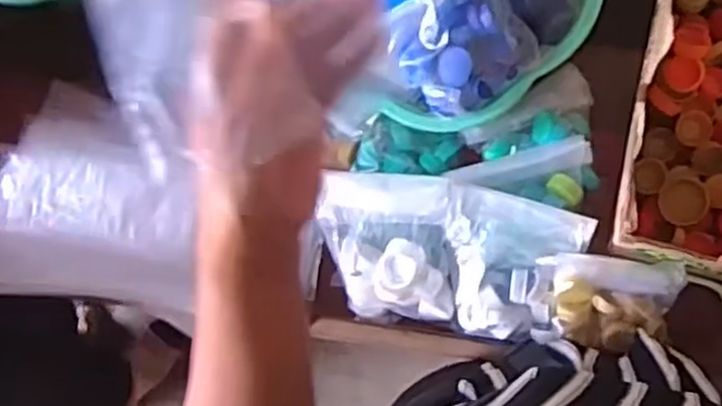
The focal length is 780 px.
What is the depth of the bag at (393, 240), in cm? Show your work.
Opposite edges: (385, 174), (385, 321)
Real size ≈ 12.4 cm
Size in the image = 321 - 174 = 147 px
Distance from the camera = focal length · real size / size in the image = 780 · 12.4 / 147 = 65.8 cm
